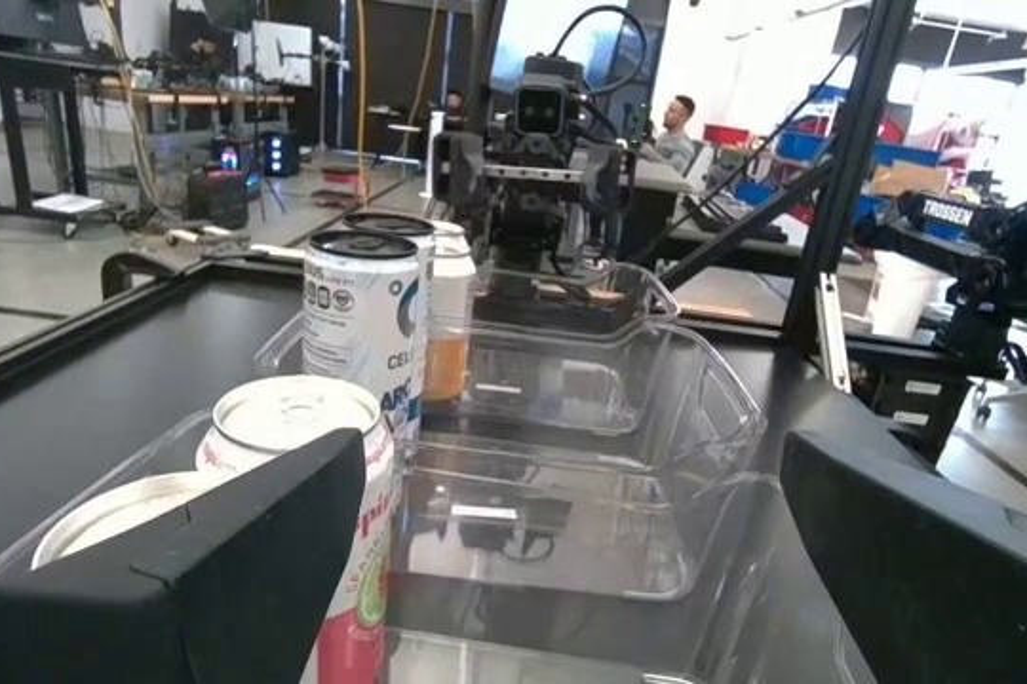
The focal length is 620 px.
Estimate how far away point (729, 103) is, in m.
3.298
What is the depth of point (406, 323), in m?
0.314
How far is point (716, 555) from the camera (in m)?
0.314
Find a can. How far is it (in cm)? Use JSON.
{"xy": [362, 265], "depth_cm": 28.8}
